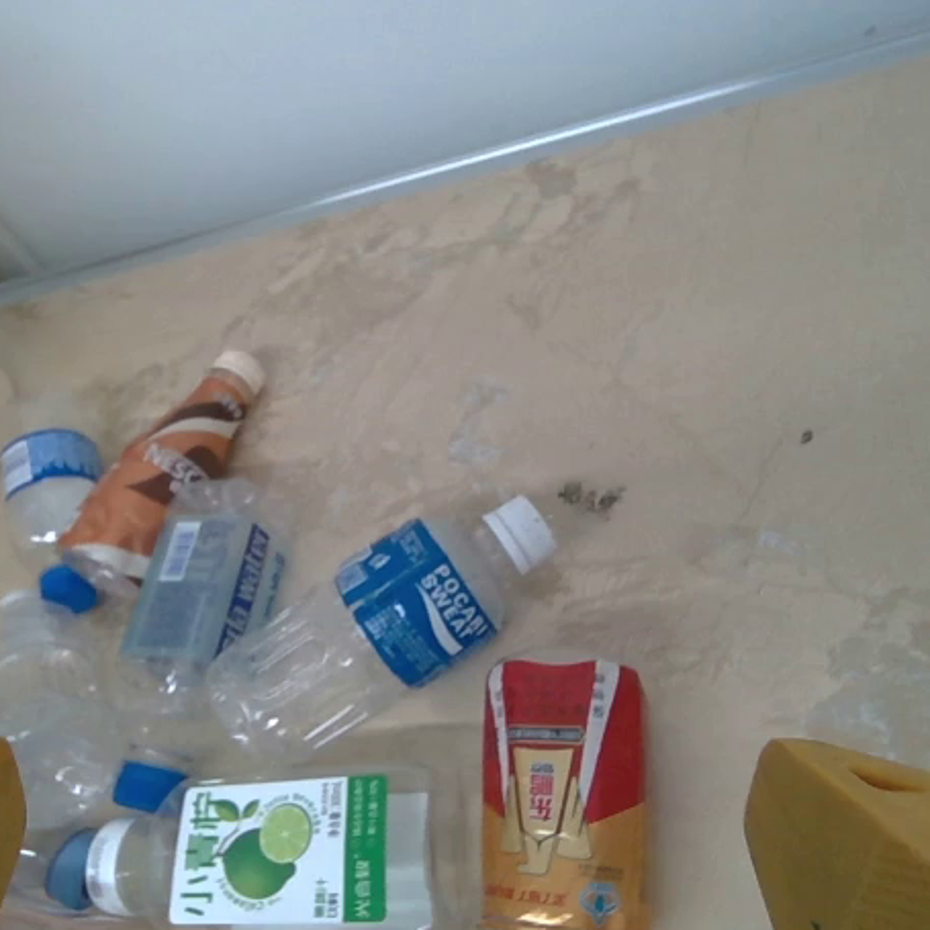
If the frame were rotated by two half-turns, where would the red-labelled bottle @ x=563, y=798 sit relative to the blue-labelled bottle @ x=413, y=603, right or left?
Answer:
Right.
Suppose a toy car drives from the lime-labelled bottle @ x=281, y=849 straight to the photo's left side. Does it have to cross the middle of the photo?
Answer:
No.
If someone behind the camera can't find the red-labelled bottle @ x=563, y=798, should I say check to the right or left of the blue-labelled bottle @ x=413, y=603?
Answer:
Right.
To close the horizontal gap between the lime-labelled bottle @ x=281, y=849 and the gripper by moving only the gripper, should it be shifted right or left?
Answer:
Left.
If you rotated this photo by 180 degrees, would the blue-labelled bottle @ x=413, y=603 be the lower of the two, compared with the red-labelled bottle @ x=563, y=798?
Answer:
Yes.
